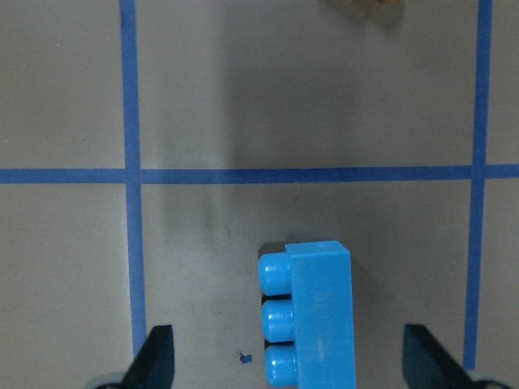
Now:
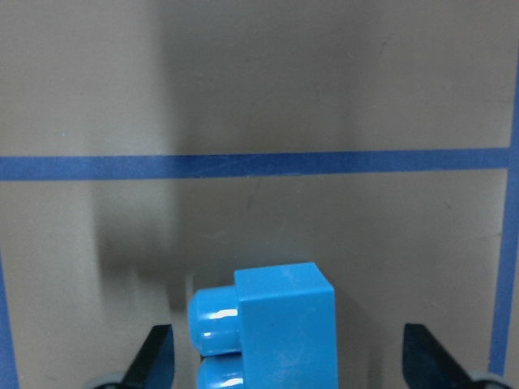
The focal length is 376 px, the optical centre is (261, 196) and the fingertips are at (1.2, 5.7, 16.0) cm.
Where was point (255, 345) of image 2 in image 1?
[300, 286]
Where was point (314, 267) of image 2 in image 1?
[338, 242]
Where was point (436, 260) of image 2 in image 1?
[422, 242]
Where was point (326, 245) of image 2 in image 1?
[346, 230]
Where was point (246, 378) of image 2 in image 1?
[294, 310]
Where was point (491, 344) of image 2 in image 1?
[466, 304]
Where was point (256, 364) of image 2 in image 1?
[301, 300]
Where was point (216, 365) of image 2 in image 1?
[275, 304]
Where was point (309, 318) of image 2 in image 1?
[334, 270]
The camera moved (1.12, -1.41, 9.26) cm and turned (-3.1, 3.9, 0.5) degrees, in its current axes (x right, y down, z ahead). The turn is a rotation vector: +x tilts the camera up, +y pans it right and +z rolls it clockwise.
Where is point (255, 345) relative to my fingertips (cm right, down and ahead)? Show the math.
Same point in image 1: (300, 286)
Lens distortion: small
Without the rotation = (300, 286) rotated by (3.1, -3.9, -0.5) degrees = (275, 264)
Disparity in y = 264 - 345 = -81 px
Pixels from centre = 264 - 196 = 68 px
Depth = (focal length * move down - pixels from centre * move ahead) / disparity = (376 * (-1.41) - 68 * 9.26) / (-81) = (-530.16 - 629.68) / (-81) = -1159.84 / (-81) = 14.3 cm
Right of the camera = (x - centre x) * depth / focal length = (255 - 261) * 14.3 / 376 = -0.2 cm
Down from the camera = (y - centre y) * depth / focal length = (345 - 196) * 14.3 / 376 = 5.7 cm
Offset = (right, down, depth) - fingertips = (-0.2, 5.7, 14.3) - (1.2, 5.7, 16.0) = (-1.4, 0.0, -1.7) cm
Between the fingers? yes
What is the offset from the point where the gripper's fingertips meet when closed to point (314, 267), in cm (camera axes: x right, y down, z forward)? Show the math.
Same point in image 1: (338, 242)
Lens distortion: small
Without the rotation = (338, 242) rotated by (3.1, -3.9, -0.5) degrees = (312, 221)
Disparity in y = 221 - 267 = -46 px
Pixels from centre = 221 - 196 = 25 px
Depth = (focal length * move down - pixels from centre * move ahead) / disparity = (376 * (-1.41) - 25 * 9.26) / (-46) = (-530.16 - 231.5) / (-46) = -761.66 / (-46) = 16.6 cm
Right of the camera = (x - centre x) * depth / focal length = (314 - 261) * 16.6 / 376 = 2.3 cm
Down from the camera = (y - centre y) * depth / focal length = (267 - 196) * 16.6 / 376 = 3.1 cm
Offset = (right, down, depth) - fingertips = (2.3, 3.1, 16.6) - (1.2, 5.7, 16.0) = (1.1, -2.6, 0.6) cm
Between the fingers? no
